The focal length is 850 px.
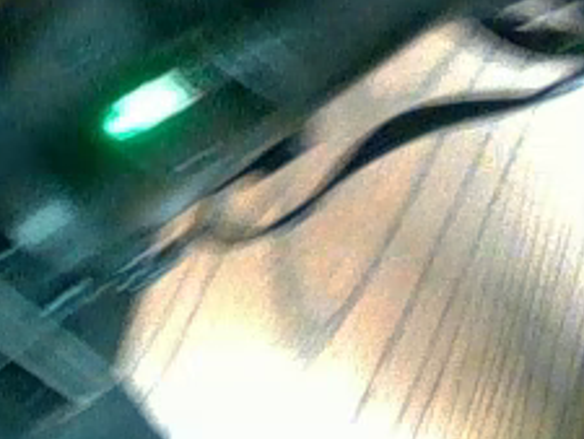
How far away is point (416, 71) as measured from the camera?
0.386 meters

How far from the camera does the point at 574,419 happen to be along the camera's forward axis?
401 millimetres

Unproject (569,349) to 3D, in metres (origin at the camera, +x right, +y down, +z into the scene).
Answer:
(0.119, 0.059, 0.407)

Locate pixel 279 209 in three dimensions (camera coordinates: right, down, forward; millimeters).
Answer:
(-6, -4, 334)

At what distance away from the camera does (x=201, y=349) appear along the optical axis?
303mm

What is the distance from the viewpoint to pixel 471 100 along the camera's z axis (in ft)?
1.318

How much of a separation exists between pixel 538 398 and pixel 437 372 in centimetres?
5.6

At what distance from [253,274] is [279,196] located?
33 mm

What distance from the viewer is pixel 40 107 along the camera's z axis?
14.5 centimetres

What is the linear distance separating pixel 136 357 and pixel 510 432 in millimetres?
174

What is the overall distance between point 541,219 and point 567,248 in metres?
0.019

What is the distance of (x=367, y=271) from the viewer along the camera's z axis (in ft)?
1.156

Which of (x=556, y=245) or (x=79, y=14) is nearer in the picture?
(x=79, y=14)

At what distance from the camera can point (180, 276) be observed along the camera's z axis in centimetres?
30.4

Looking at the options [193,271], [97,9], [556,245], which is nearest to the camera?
[97,9]

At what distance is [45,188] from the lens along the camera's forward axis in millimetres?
155

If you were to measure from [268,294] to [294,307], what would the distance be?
0.012 metres

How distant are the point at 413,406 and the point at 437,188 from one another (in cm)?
9.2

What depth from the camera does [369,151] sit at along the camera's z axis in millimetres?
365

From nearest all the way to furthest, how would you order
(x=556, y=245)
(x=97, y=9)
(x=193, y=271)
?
(x=97, y=9), (x=193, y=271), (x=556, y=245)

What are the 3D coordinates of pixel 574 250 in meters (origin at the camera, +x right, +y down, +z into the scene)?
(0.123, 0.016, 0.421)
